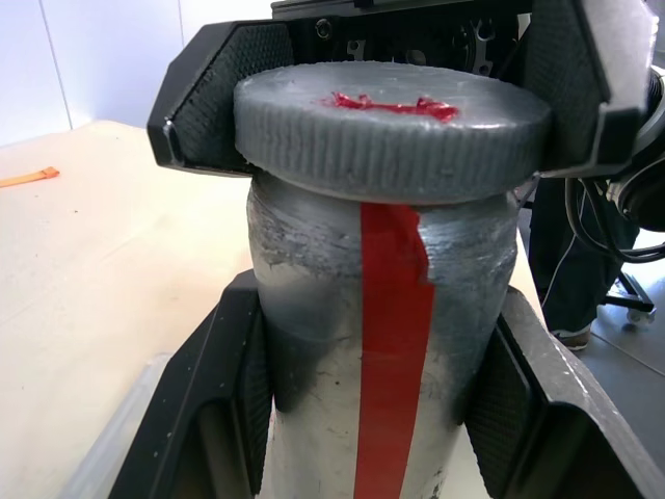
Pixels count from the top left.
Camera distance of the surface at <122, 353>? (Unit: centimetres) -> 27.3 centimetres from the camera.
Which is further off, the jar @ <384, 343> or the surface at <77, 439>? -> My answer is the surface at <77, 439>.
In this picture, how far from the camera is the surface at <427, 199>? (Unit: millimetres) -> Estimated at 53 millimetres.
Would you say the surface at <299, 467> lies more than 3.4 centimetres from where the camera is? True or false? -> true
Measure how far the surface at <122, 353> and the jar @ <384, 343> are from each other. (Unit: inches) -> Best guess: 10.5 inches.
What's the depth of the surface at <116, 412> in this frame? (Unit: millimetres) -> Close to 234 millimetres.
